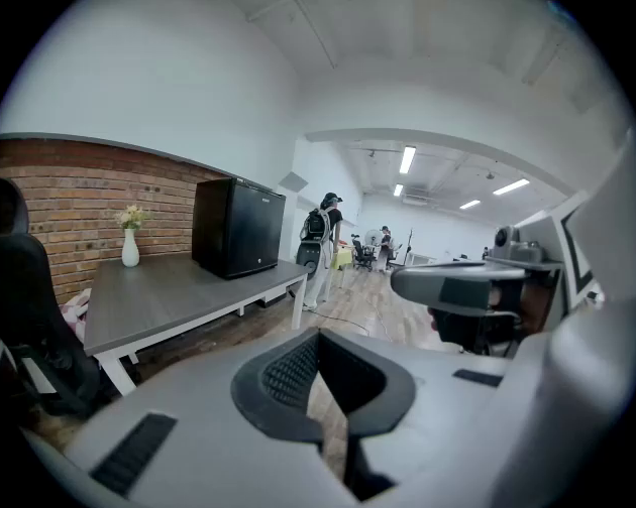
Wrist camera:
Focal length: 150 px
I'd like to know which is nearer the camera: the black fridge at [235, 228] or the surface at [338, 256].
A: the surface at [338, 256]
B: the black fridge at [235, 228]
B

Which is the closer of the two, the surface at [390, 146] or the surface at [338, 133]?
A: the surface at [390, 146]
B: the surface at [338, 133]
B

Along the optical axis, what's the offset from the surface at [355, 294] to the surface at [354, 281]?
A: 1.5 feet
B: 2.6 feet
B

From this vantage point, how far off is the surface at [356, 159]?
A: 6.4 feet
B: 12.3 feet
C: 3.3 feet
B

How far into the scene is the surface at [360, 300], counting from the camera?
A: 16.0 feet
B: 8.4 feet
B

